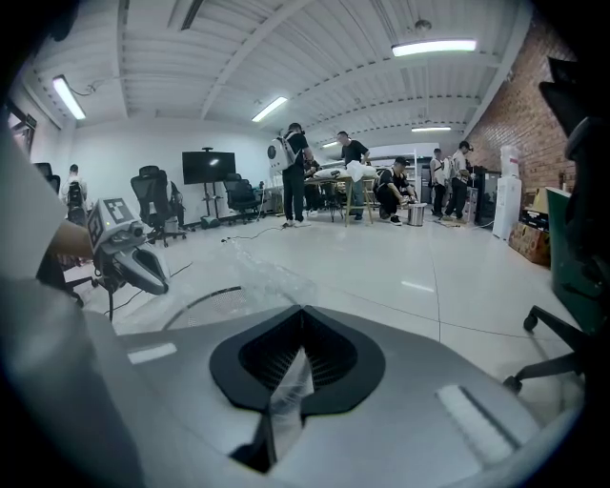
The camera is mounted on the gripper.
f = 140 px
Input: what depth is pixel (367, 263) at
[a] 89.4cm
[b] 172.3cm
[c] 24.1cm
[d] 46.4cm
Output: [a] 89.4cm
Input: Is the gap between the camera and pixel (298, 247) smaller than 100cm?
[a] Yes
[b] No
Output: [b] No
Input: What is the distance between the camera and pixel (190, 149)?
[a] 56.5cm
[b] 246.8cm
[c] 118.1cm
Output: [b] 246.8cm
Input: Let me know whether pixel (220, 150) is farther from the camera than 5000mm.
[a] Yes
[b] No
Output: [b] No
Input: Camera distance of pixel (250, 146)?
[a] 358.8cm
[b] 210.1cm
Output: [a] 358.8cm
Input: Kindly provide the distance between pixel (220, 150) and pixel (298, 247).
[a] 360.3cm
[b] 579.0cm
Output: [a] 360.3cm
